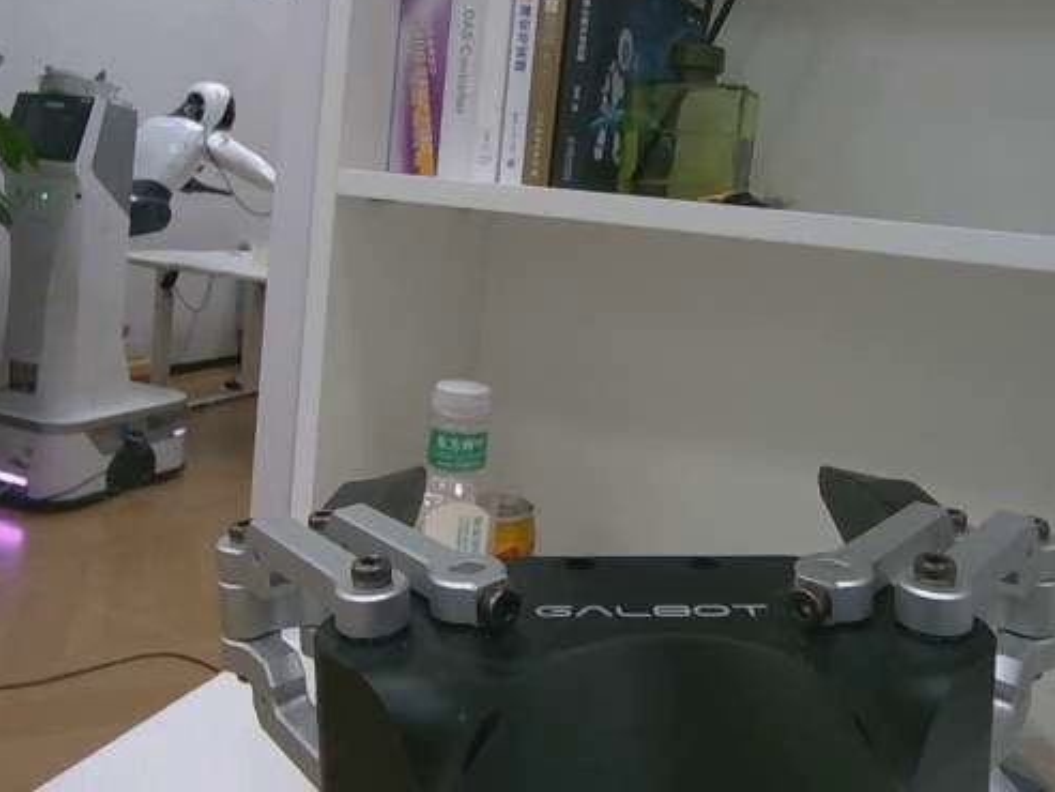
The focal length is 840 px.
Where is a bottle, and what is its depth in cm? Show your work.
Position in the image: (461, 405)
Edge pixels: (429, 465), (484, 465)
Apparent size = 484 - 429 = 55 px
Real size ~ 3.9 cm
Depth = focal length * real size / apparent size = 840 * 3.9 / 55 = 59.6 cm
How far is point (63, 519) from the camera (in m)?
2.557
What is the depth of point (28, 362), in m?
2.584
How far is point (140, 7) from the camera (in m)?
4.104
